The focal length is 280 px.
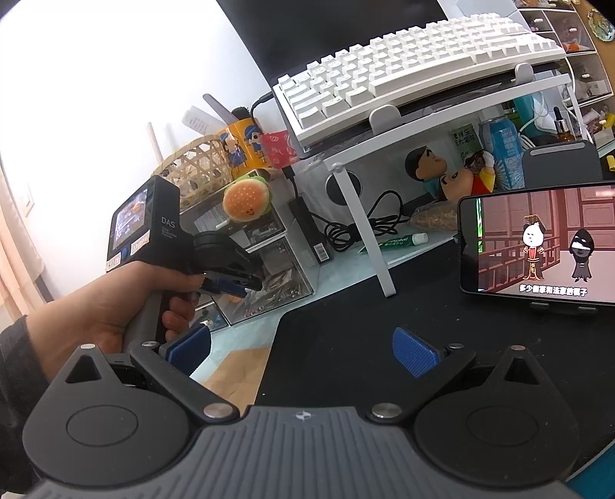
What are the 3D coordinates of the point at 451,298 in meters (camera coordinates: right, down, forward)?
(0.129, 0.035, 0.223)

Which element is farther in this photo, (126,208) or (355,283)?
(355,283)

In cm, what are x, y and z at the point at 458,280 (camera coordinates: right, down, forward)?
(14.6, 2.0, 24.1)

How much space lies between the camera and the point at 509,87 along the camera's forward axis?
0.640 feet

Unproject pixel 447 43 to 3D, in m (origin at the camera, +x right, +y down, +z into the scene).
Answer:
(0.153, -0.228, 0.208)

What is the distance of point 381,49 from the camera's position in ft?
0.789

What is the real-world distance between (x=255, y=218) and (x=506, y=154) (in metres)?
0.371

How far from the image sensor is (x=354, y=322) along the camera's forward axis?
273 millimetres

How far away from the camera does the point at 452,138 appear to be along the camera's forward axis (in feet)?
1.429

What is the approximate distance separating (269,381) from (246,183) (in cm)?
22.3

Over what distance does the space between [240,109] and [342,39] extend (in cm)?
20.3

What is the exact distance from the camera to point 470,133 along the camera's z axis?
1.345 feet

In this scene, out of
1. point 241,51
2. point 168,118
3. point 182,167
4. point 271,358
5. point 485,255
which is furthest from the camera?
point 168,118

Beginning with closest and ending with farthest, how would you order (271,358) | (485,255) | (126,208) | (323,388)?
1. (485,255)
2. (323,388)
3. (126,208)
4. (271,358)

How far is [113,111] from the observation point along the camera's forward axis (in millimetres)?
474

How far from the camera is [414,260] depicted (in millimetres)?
326

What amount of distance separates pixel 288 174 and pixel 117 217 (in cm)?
26.5

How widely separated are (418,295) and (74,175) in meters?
0.785

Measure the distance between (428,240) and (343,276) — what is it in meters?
0.127

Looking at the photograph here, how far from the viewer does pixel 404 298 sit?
0.872 ft

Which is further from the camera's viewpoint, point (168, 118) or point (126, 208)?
point (168, 118)

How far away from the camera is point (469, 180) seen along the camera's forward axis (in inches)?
13.67

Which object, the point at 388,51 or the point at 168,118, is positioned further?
the point at 168,118
